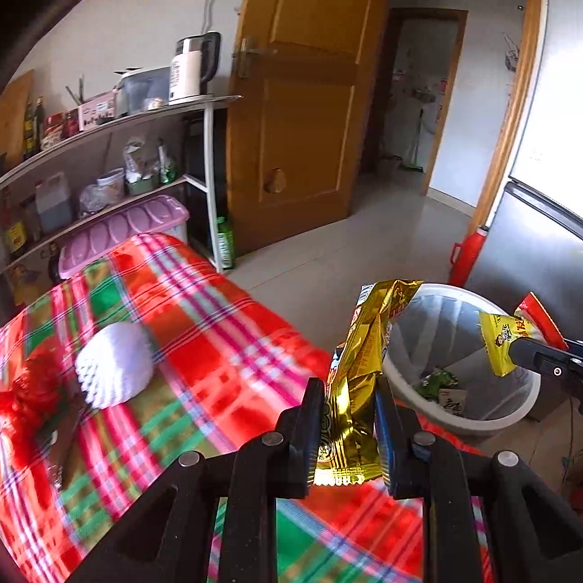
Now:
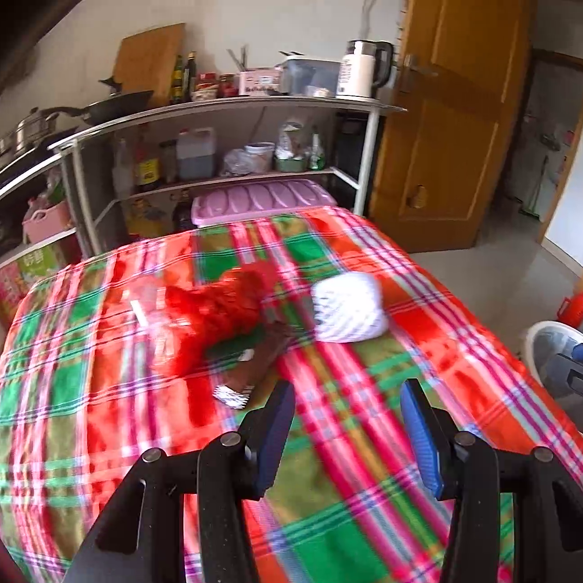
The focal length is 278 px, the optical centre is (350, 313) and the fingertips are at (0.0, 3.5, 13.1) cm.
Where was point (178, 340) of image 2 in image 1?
[9, 439]
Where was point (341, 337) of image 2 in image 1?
[108, 402]
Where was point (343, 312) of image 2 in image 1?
[98, 377]
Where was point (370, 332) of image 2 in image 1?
[127, 389]
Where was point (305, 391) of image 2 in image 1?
[97, 464]
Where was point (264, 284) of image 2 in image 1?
[56, 361]
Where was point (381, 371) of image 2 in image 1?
[152, 429]
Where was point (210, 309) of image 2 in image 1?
[17, 405]
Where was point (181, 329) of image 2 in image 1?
[8, 428]
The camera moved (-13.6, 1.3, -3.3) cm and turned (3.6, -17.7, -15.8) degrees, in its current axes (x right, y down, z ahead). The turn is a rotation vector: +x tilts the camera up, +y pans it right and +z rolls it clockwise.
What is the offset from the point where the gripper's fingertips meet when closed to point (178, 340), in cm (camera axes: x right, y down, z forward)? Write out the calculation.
Same point in image 1: (9, 439)
Lens distortion: too large to triangulate
Depth by eye: about 17.1 cm
Right of the camera: about -12.4 cm
Down from the camera: about 1.9 cm
From the fingertips = (right, down, depth) - fingertips = (-12.4, 1.9, 17.1) - (0.0, 3.5, 13.1) = (-12.4, -1.6, 4.0) cm
Between the fingers? no
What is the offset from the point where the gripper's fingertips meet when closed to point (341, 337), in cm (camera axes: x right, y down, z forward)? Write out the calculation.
Same point in image 1: (108, 402)
Lens distortion: too large to triangulate
Depth by eye: about 21.4 cm
Right of the camera = (x - centre x) * depth / focal length = (341 - 350) * 21.4 / 278 = -0.7 cm
Down from the camera = (y - centre y) * depth / focal length = (337 - 313) * 21.4 / 278 = 1.8 cm
From the fingertips = (right, down, depth) - fingertips = (-0.7, 1.8, 21.4) - (0.0, 3.5, 13.1) = (-0.7, -1.7, 8.3) cm
Between the fingers? no
